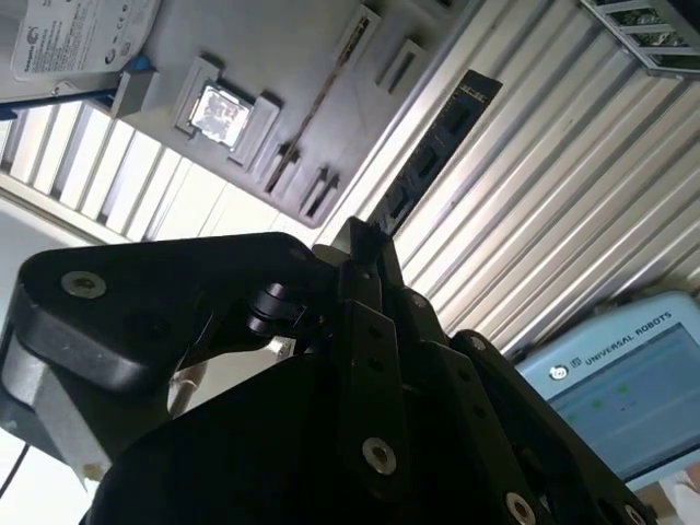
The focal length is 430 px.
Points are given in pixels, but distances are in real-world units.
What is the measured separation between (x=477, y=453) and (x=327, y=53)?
0.288 meters

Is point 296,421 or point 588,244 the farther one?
point 588,244

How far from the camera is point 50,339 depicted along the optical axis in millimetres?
66

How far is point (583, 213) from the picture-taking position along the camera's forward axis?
35.5 cm

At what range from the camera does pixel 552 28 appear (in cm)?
29.5

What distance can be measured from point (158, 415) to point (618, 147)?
371 mm

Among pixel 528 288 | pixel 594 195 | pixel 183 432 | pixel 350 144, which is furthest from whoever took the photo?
pixel 528 288

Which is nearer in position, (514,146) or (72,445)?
(72,445)

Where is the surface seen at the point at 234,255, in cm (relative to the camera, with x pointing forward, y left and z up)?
(9.9, 2.6, 0.1)

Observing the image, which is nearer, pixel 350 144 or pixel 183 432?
pixel 183 432

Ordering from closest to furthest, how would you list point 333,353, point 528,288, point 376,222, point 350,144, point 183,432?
point 183,432
point 333,353
point 376,222
point 350,144
point 528,288

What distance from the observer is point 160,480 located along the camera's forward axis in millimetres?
54

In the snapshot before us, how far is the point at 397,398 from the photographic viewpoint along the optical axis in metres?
0.076

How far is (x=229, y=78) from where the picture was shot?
303 millimetres

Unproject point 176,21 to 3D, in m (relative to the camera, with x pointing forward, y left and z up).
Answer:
(0.287, 0.116, 0.161)

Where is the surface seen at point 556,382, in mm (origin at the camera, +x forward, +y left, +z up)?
(396, -190, -111)

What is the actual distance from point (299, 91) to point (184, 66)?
0.081m

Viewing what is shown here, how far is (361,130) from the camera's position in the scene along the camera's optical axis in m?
0.321

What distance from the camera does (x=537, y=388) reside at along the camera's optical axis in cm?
39.9

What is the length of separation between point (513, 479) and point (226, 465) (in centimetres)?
4.4

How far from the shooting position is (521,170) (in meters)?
0.340

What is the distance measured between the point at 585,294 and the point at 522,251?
0.079 m

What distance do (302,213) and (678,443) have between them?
439 millimetres
